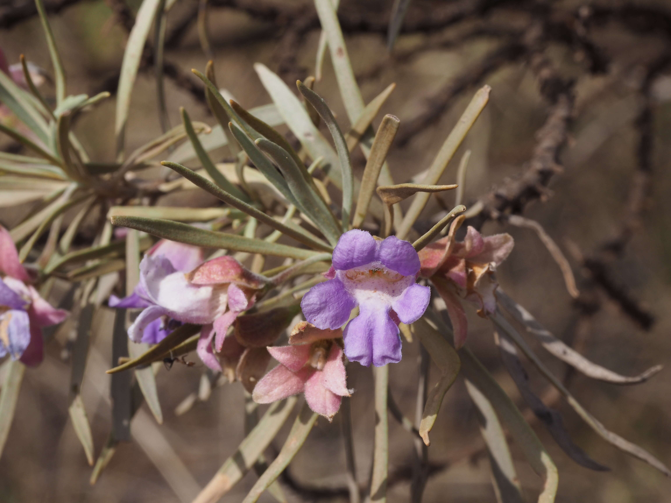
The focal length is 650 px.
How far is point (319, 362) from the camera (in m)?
0.110
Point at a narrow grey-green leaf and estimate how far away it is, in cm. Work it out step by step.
Location: (206, 237)
Edge pixels: (110, 218), (317, 253)
Span in pixels = √((317 - 110)² + (253 - 218)²) = 210 px
Real span ≈ 3.5 cm
Distance from the camera = focal length · real span / span in pixels = 650 · 3.5 / 210 = 10.8 cm
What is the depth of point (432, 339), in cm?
11.5
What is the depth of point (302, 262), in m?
0.115
